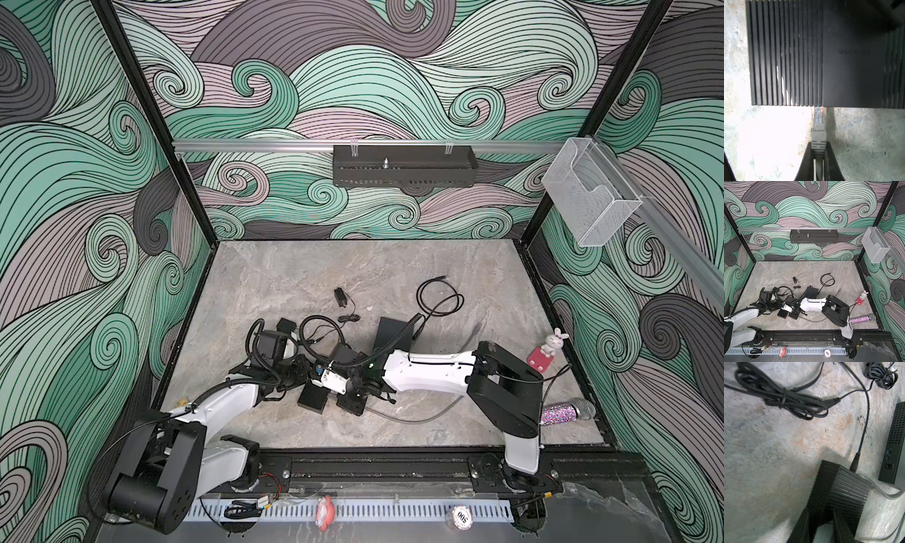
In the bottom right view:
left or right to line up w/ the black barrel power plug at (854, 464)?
From what I can see, right.
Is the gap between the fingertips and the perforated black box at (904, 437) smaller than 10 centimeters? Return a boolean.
False
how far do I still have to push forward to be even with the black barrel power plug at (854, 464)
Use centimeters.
4 centimeters more.
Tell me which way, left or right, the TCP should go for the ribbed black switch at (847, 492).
It's right for the ribbed black switch at (847, 492).
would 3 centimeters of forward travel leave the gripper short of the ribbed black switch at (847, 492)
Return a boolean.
False
